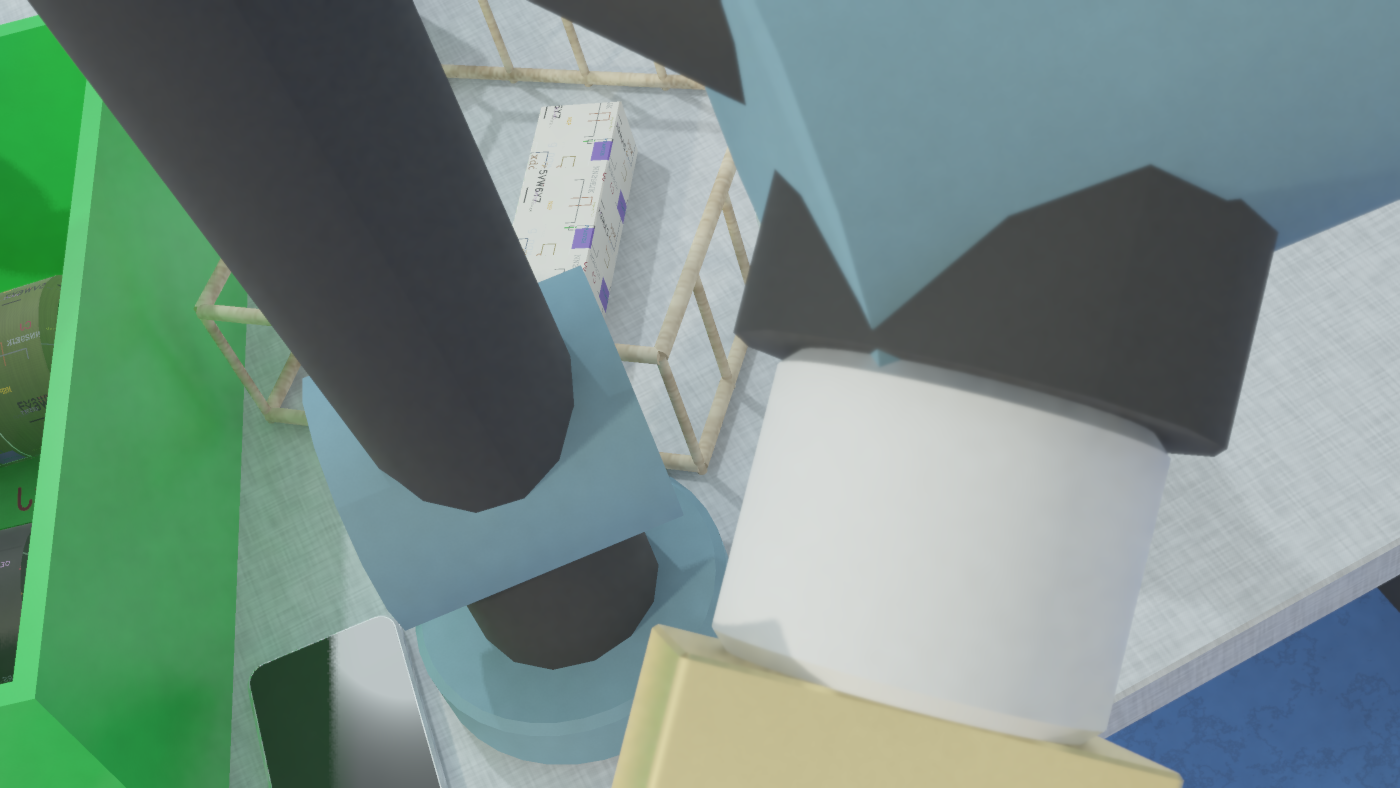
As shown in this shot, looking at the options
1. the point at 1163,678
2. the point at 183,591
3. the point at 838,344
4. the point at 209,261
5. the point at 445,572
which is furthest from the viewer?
the point at 209,261

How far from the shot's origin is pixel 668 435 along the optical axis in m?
0.907

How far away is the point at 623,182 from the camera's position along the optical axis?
3.283 feet

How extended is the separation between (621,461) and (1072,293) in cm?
43.3

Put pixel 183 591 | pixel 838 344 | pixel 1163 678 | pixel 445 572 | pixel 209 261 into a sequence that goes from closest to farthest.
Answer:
1. pixel 838 344
2. pixel 445 572
3. pixel 1163 678
4. pixel 183 591
5. pixel 209 261

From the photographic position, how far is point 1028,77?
0.870 ft

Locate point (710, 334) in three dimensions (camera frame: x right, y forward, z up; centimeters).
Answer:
(0.5, 88.2, 2.8)

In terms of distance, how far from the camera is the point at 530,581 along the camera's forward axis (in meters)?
0.746

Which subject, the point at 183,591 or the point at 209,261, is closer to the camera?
the point at 183,591

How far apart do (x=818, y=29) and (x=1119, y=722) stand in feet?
1.920

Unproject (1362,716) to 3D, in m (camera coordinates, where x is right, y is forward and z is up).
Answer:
(0.570, 1.618, -0.278)

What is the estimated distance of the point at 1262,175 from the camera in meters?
0.282

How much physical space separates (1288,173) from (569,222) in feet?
2.265

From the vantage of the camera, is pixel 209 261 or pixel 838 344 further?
pixel 209 261

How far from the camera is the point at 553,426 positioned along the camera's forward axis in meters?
0.676

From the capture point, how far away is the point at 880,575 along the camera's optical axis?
280mm

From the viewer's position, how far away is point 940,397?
0.281 m

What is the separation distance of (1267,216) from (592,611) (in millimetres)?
514

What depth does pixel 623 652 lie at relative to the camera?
0.798m

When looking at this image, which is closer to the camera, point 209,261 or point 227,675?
point 227,675

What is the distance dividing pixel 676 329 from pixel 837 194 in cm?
56.4

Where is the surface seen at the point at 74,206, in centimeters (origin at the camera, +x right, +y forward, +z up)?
(-27.9, 84.0, 8.4)

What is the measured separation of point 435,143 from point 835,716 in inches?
10.94
